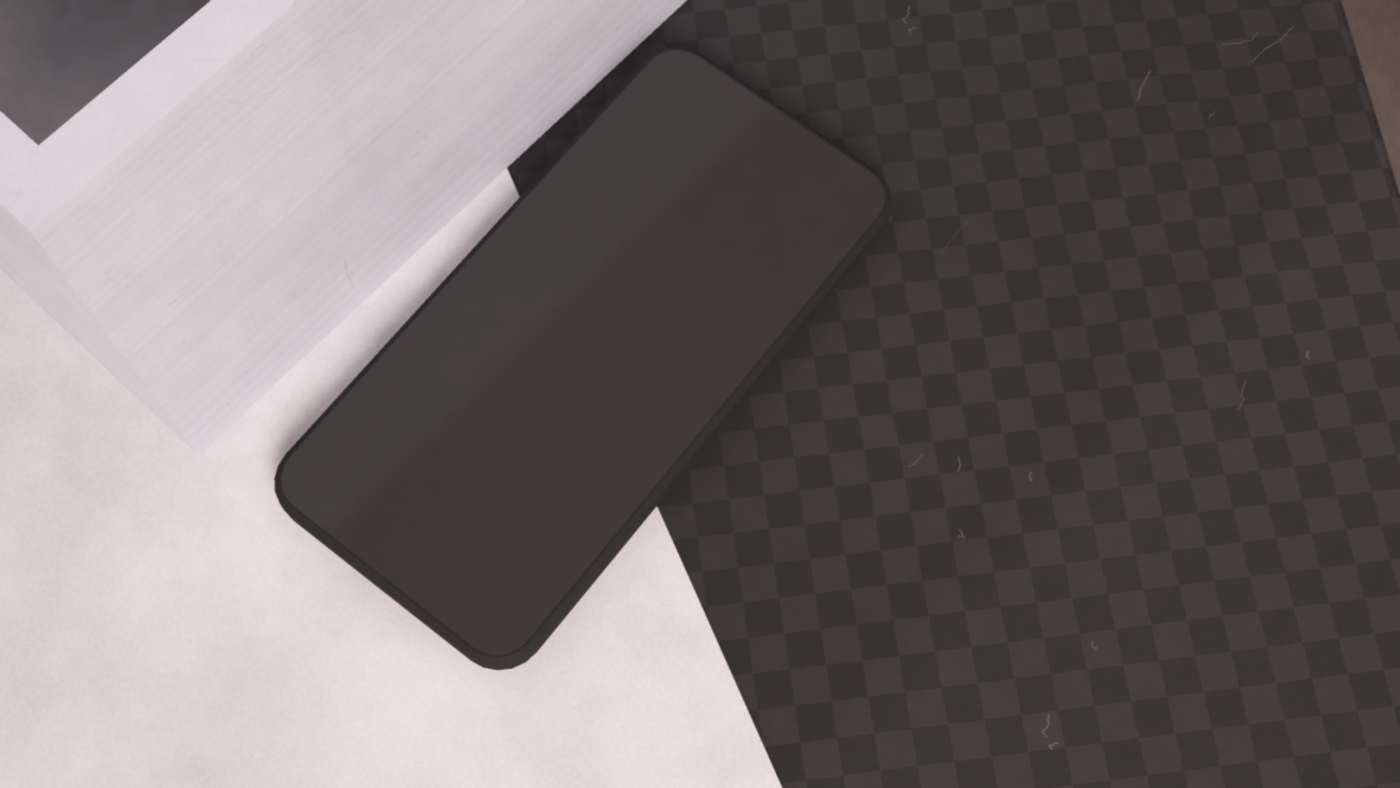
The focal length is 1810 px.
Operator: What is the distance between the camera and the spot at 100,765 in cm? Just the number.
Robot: 40.9
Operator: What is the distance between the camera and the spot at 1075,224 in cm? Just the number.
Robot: 46.1
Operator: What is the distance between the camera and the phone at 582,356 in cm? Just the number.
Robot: 43.7
